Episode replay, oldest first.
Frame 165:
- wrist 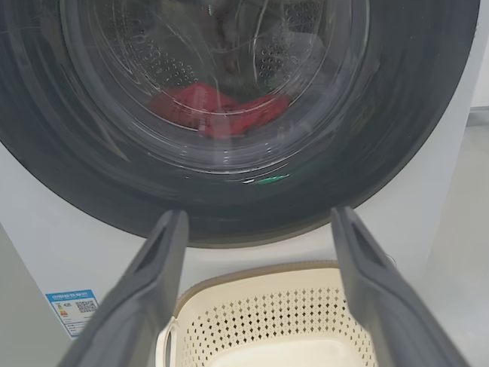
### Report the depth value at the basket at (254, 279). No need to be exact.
Around 534 mm.

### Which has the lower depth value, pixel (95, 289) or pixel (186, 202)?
Pixel (186, 202) is nearer.

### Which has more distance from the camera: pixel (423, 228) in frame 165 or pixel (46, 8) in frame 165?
Farther: pixel (423, 228) in frame 165

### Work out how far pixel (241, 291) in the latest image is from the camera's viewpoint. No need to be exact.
Roughly 535 mm from the viewpoint.

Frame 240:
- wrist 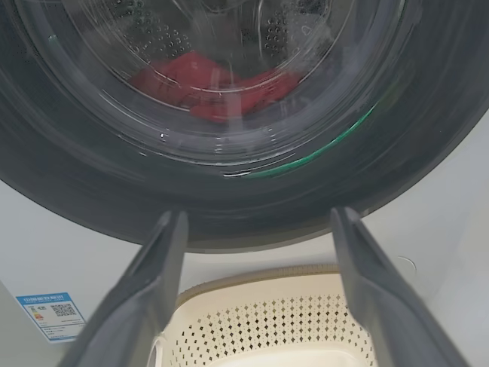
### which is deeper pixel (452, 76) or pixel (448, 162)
It would be pixel (448, 162).

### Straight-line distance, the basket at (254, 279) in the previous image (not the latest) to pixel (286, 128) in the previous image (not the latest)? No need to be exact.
About 228 mm apart.

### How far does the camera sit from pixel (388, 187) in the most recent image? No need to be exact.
Depth: 345 mm.

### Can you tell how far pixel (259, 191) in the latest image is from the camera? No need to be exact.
Somewhere near 358 mm.

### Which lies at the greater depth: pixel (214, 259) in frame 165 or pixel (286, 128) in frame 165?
I'd go with pixel (214, 259) in frame 165.

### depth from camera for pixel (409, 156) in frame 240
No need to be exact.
330 mm from the camera.

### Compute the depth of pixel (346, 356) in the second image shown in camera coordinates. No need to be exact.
I'd say 464 mm.

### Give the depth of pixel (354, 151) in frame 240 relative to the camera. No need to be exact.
341 mm, roughly.

